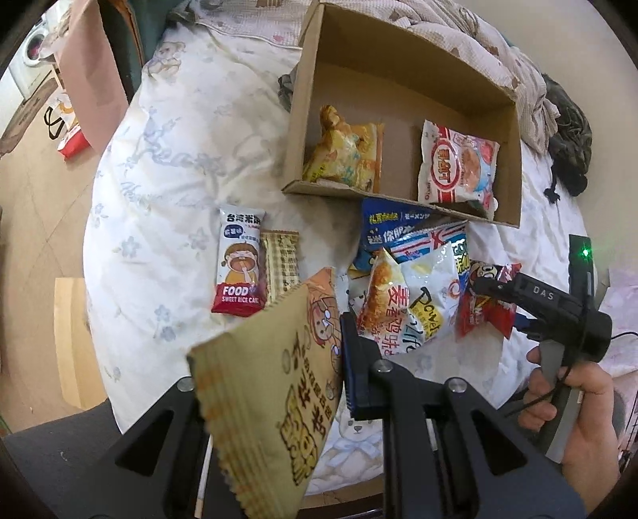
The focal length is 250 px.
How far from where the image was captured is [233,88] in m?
0.27

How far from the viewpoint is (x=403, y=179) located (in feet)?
0.93

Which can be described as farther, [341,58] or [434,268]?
[341,58]

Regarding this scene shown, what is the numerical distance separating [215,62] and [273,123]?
0.635 ft

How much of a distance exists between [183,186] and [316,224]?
0.475 feet

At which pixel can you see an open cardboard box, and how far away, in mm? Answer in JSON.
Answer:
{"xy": [514, 160], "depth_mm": 229}

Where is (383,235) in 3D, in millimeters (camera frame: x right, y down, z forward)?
(52, -17, 200)

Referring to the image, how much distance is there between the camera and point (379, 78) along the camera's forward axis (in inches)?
10.01

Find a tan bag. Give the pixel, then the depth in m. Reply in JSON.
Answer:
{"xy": [279, 399], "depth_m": 0.055}

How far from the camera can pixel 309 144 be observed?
0.820 feet

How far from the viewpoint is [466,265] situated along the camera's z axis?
0.23 meters

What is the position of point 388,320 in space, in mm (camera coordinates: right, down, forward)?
(53, 50, 181)

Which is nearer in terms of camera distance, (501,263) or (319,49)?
(319,49)

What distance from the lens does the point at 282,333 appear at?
65 millimetres

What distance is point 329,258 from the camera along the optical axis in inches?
9.44

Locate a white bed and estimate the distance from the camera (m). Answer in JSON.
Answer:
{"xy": [168, 168], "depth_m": 0.217}

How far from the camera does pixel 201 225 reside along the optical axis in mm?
212

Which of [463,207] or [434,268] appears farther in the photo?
[463,207]

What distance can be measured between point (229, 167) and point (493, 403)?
1.502 ft

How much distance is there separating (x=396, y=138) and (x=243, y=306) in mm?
261
